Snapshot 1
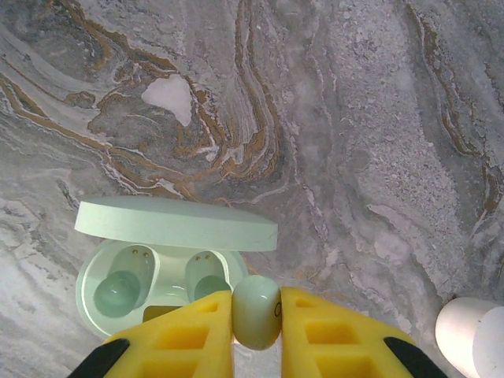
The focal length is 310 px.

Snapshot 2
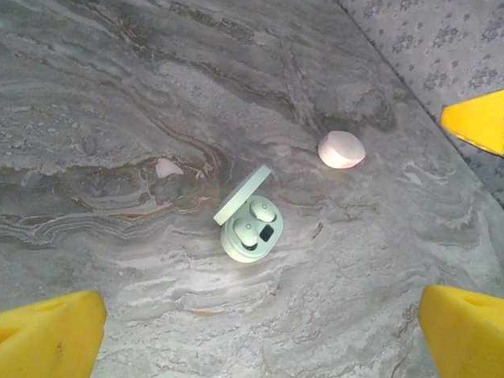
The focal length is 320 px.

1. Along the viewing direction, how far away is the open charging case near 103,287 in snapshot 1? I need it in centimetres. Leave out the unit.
10.1
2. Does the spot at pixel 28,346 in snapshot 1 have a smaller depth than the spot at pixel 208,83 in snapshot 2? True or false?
True.
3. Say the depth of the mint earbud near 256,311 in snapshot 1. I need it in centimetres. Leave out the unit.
8.4
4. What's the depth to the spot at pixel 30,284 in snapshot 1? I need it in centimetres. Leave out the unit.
10.9
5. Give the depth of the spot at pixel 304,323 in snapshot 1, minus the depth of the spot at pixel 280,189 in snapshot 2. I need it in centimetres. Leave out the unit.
-23.2
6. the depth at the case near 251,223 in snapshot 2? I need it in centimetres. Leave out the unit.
23.4
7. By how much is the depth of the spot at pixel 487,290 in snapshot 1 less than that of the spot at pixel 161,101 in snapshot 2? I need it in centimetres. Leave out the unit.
9.5
